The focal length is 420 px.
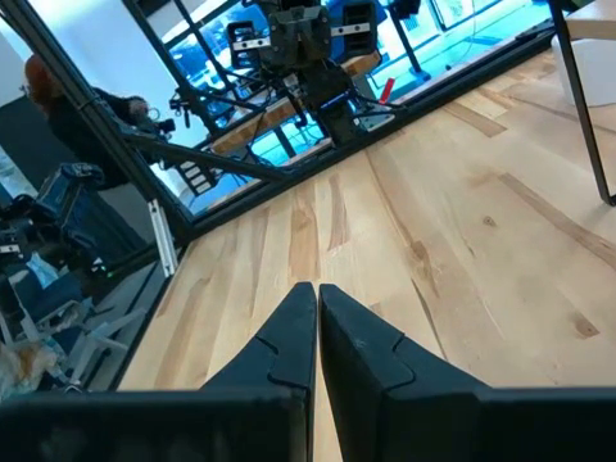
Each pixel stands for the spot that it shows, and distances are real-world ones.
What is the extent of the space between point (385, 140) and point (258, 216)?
0.831 ft

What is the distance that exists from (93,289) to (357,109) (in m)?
0.66

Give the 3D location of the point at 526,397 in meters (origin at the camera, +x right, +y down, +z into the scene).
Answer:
(0.019, 0.015, 0.037)

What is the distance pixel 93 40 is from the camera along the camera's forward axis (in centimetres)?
306.0

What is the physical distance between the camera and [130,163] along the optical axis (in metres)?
0.73

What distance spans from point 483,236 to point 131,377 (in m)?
0.42

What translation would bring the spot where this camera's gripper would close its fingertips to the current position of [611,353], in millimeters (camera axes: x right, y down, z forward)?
(162, 49, 128)

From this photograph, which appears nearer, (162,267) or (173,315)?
(173,315)

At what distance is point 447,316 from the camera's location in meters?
0.32

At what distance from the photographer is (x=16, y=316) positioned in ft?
6.89

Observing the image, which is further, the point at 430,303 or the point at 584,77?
the point at 584,77

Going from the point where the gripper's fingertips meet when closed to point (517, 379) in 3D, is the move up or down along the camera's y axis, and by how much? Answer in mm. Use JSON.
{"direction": "down", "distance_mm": 69}

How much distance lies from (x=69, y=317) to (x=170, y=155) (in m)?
1.94

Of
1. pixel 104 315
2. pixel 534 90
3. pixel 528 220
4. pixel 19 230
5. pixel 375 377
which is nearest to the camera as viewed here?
pixel 375 377

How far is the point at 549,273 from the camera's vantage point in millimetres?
305

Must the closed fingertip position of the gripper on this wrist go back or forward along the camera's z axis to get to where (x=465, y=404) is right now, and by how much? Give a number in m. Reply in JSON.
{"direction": "back", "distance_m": 0.068}

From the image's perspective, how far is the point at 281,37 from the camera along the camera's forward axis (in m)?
0.51

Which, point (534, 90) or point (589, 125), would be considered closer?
point (589, 125)

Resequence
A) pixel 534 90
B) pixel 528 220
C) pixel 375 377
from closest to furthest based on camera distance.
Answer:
pixel 375 377, pixel 528 220, pixel 534 90

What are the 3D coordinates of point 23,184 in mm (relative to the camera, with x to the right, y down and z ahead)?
(-1985, -327, 2794)

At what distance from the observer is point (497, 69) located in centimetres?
69.1

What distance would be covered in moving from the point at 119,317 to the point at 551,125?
291.5 centimetres

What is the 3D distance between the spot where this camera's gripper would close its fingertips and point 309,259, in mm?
397

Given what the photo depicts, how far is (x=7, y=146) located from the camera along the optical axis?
273.6 centimetres

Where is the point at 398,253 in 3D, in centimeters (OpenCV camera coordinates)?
(8.9, 2.2, 42.2)

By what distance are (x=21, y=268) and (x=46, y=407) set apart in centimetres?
90.1

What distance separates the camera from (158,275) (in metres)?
0.74
